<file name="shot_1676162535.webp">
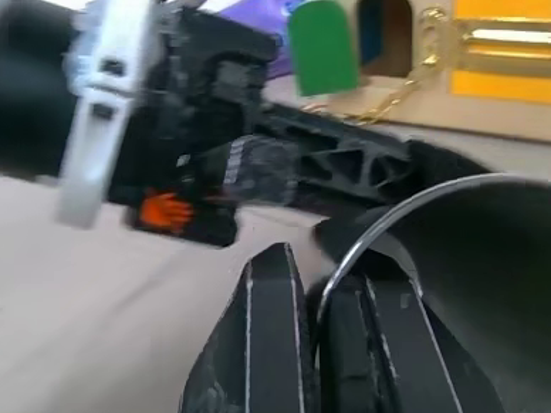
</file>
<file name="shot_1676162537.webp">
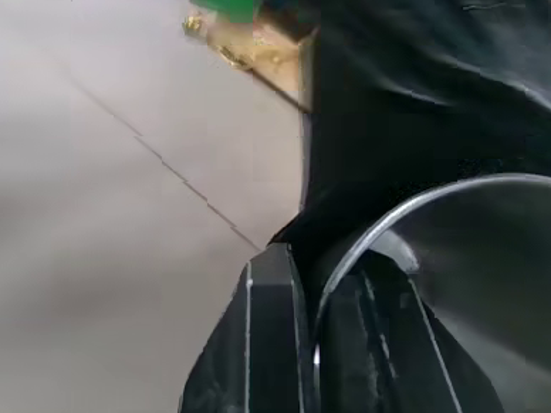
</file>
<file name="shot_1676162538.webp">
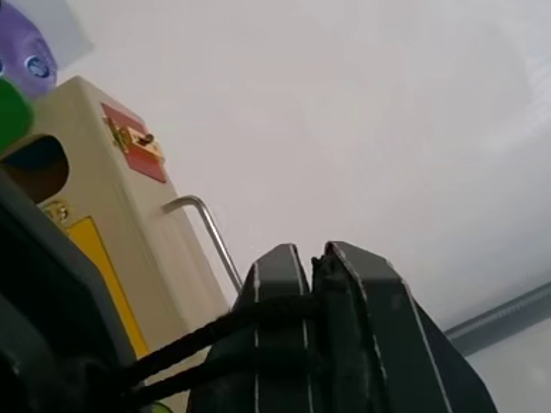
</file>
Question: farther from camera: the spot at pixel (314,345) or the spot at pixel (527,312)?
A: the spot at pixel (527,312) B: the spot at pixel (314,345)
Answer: A: the spot at pixel (527,312)

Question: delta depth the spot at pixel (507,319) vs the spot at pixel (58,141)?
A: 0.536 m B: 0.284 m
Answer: B: 0.284 m

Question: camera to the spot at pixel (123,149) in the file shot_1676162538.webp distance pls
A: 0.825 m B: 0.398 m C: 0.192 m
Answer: B: 0.398 m

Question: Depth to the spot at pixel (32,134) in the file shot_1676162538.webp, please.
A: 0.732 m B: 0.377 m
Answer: B: 0.377 m

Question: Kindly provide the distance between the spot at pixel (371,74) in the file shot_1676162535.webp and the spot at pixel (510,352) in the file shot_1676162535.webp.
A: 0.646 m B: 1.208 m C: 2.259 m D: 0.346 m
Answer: D: 0.346 m

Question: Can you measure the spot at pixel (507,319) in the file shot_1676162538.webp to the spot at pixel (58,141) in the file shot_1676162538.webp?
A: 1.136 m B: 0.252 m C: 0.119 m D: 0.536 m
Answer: D: 0.536 m

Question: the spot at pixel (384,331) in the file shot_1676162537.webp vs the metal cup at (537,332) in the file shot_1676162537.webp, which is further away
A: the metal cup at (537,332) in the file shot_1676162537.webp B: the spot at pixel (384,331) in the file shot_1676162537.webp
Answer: A: the metal cup at (537,332) in the file shot_1676162537.webp

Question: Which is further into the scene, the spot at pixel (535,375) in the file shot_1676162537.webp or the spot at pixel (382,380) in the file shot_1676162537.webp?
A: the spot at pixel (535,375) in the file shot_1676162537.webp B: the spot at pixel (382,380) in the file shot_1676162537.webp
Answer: A: the spot at pixel (535,375) in the file shot_1676162537.webp

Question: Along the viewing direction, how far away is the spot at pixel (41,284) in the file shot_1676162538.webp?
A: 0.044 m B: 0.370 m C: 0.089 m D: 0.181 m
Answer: C: 0.089 m

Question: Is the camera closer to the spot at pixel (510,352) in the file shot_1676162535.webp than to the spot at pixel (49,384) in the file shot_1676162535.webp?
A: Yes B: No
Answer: A: Yes

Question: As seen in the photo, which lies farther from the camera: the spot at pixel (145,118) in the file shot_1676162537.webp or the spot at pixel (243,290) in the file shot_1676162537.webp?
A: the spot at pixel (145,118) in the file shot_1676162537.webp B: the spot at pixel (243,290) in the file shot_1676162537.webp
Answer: A: the spot at pixel (145,118) in the file shot_1676162537.webp

